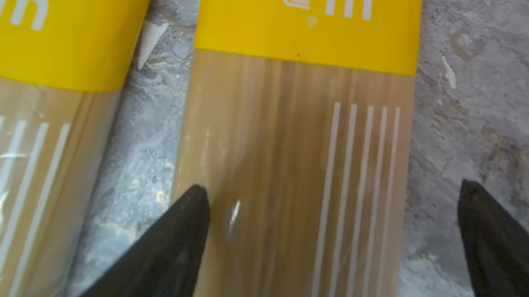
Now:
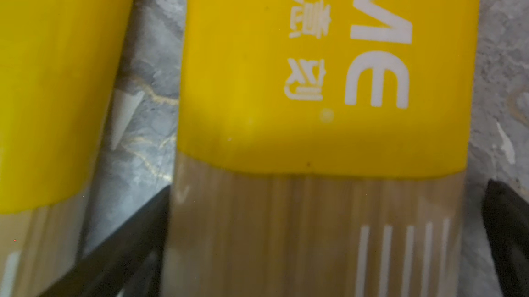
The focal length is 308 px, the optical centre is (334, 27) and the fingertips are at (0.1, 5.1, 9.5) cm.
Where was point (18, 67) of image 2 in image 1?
out of view
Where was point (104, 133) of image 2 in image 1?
[134, 54]
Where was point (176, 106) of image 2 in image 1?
[193, 35]
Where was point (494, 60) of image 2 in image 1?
[441, 9]
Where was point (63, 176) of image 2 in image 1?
[106, 72]
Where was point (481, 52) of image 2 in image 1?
[431, 2]
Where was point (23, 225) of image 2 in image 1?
[75, 103]
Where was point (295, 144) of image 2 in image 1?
[288, 39]
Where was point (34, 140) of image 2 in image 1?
[90, 38]
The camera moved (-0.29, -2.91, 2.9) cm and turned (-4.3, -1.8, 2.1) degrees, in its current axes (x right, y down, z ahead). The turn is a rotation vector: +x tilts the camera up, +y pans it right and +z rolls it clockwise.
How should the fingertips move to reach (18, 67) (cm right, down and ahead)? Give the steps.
In image 1: out of view, so can't triangulate
Depth by eye ≈ 7.6 cm
Right of the camera = (x - centre x) · depth / focal length = (18 - 334) · 7.6 / 308 = -7.8 cm
Down from the camera = (y - centre y) · depth / focal length = (67 - 27) · 7.6 / 308 = 1.0 cm
From the fingertips = (right, down, depth) - fingertips = (-7.8, 1.0, 7.6) - (0.1, 5.1, 9.5) = (-7.9, -4.1, -1.9) cm
If I closed now, would that point be between the fingertips? no
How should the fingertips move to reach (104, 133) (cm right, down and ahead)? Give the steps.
In image 1: (134, 54)
Lens distortion: small
Without the rotation = (134, 54) rotated by (4.3, 1.8, -2.1) degrees = (149, 37)
Parallax in y = 37 - 133 = -96 px
Pixels from centre = 37 - 27 = 10 px
Depth = (focal length · move down - pixels from centre · move ahead) / parallax = (308 · (-2.91) - 10 · 2.9) / (-96) = (-896.28 - 29) / (-96) = -925.28 / (-96) = 9.6 cm
Right of the camera ≈ -7.2 cm
Down from the camera ≈ 3.1 cm
From the fingertips = (right, down, depth) - fingertips = (-7.2, 3.1, 9.6) - (0.1, 5.1, 9.5) = (-7.3, -2.0, 0.1) cm
If I closed now, would that point be between the fingertips? no
